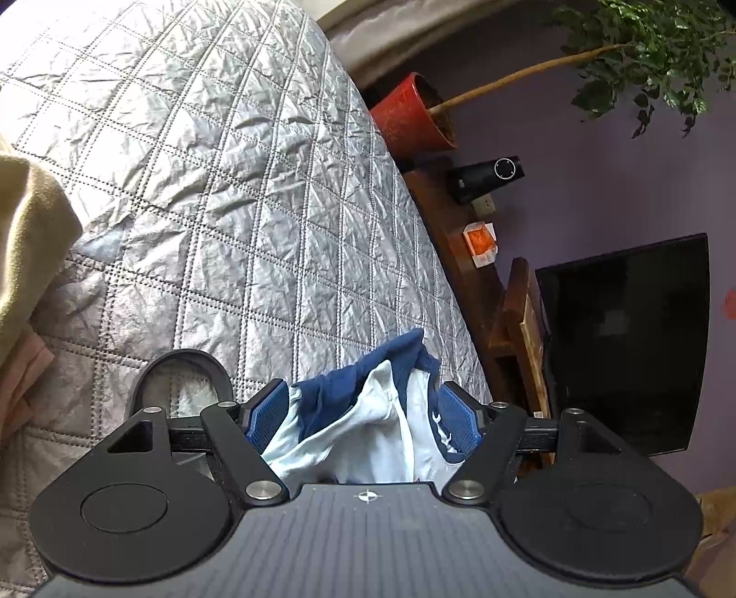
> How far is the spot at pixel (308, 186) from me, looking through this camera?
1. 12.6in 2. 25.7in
1
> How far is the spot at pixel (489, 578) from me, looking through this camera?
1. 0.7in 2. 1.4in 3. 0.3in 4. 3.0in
2
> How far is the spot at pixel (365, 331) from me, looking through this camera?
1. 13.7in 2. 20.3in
1
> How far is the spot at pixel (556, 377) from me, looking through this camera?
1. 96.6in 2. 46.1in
2
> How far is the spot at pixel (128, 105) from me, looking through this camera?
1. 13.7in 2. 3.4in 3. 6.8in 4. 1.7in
3
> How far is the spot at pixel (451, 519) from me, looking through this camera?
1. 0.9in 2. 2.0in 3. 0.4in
2
